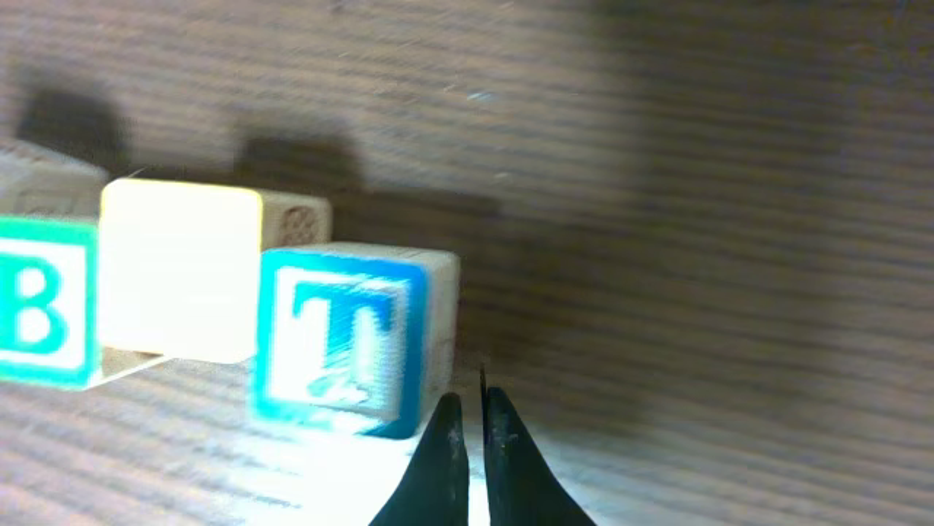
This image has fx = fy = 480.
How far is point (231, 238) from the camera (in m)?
0.082
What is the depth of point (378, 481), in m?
0.112
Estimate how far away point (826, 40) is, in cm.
9.3
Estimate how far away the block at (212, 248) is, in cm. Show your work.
True span ≈ 3.1 cm
Opposite edges: (202, 359), (219, 186)
Span in the image = √((219 − 202)² + (359 − 186)²) = 174 px
Depth = focal length × true span ÷ span in the image = 480 × 3.1 ÷ 174 = 8.6 cm
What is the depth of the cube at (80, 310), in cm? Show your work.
True span ≈ 3.1 cm
Opposite edges: (80, 221), (80, 387)
Span in the image = 387 − 221 = 166 px
Depth = focal length × true span ÷ span in the image = 480 × 3.1 ÷ 166 = 9.0 cm
